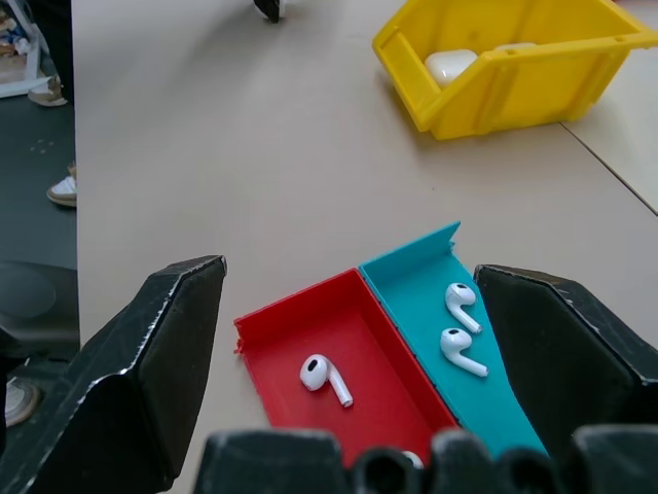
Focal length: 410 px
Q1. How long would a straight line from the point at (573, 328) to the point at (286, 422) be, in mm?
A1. 165 millimeters

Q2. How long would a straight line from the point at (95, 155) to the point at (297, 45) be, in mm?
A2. 223 millimeters

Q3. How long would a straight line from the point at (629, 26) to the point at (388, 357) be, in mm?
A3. 312 millimeters

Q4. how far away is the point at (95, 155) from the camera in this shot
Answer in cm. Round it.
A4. 31 centimeters

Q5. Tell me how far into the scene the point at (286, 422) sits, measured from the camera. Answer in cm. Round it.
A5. 20 centimeters

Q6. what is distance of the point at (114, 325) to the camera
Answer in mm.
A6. 63 millimeters

